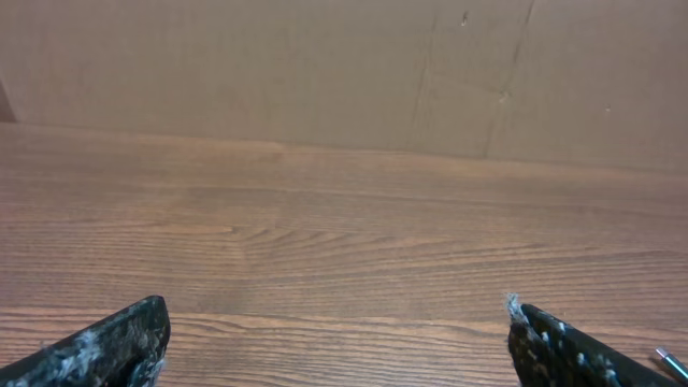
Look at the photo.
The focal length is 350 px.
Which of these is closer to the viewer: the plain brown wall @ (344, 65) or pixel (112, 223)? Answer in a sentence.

The closer one is pixel (112, 223).

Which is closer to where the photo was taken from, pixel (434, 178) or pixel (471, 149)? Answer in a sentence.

Pixel (434, 178) is the nearer one.

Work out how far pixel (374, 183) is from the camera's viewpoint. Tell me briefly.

Around 0.52 metres.

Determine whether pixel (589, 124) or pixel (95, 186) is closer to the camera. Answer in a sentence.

That would be pixel (95, 186).

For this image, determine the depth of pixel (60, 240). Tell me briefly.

0.35 metres, roughly.

